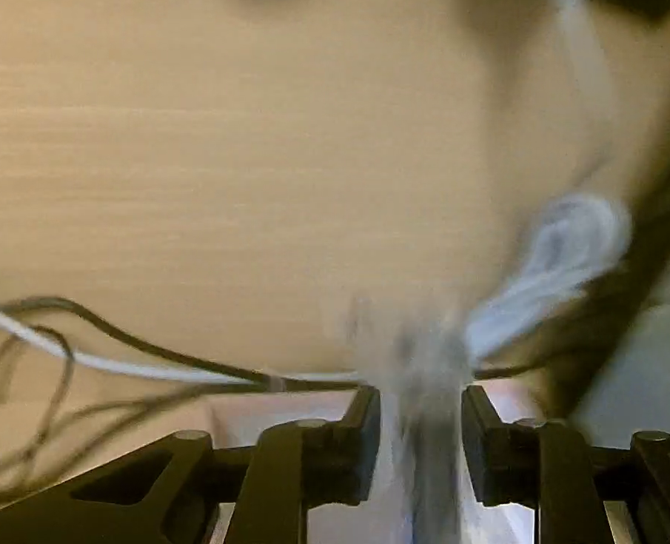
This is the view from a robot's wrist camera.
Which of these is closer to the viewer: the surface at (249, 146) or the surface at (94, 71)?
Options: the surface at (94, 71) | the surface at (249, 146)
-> the surface at (94, 71)
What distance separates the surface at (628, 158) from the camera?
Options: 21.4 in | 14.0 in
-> 14.0 in
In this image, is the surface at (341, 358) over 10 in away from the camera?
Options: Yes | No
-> Yes
